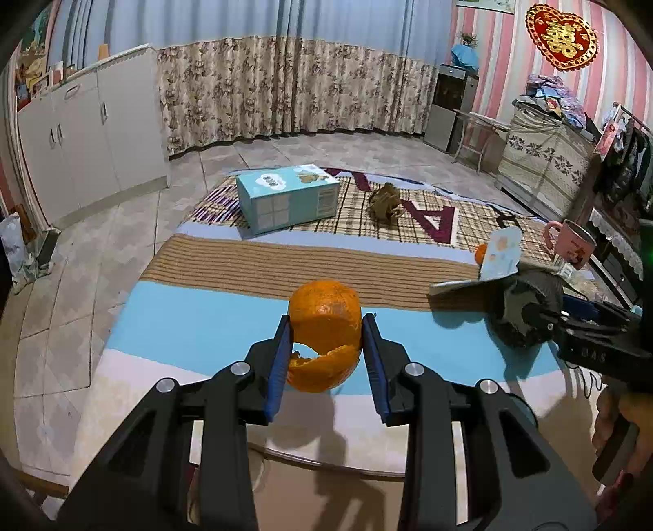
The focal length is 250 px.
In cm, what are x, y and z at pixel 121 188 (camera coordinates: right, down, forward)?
(-126.6, -43.9, 113.3)

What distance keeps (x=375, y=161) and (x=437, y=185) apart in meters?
0.512

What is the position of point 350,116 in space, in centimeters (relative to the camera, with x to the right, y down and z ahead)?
(24.7, -144.7, 224.7)

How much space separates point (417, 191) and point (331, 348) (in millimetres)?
353

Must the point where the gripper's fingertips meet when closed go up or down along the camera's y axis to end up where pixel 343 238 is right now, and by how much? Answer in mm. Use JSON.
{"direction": "up", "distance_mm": 58}

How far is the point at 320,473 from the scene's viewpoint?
11.0cm

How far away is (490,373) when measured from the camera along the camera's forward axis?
0.540ft

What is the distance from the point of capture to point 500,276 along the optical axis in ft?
0.658

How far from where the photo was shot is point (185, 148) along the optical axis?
1.688 m

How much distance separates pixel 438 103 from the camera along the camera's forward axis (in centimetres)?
222.9

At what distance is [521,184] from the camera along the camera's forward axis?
1.601 m

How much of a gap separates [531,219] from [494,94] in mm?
2580

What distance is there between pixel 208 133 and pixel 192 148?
224 millimetres

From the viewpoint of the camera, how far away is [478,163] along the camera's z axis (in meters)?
2.016

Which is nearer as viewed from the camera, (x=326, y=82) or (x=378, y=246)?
(x=378, y=246)

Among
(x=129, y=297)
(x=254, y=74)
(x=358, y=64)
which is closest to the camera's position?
(x=129, y=297)

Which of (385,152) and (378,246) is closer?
(378,246)

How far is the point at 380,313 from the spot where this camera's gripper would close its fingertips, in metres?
0.090

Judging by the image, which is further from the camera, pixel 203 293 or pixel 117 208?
pixel 117 208

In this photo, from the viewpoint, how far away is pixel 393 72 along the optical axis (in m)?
2.016

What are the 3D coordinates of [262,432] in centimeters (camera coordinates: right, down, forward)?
(-4.0, 10.8, 12.7)

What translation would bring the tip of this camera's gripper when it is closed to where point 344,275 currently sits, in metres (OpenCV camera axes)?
(0.017, -0.021, 0.105)

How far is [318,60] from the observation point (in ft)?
5.580

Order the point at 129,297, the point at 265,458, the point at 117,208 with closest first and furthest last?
the point at 265,458
the point at 129,297
the point at 117,208

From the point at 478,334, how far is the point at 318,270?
0.165 m

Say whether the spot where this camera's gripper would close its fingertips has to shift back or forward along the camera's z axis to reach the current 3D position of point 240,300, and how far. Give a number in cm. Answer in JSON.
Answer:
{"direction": "forward", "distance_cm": 7.1}

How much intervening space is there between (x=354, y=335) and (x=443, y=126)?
293.5 cm
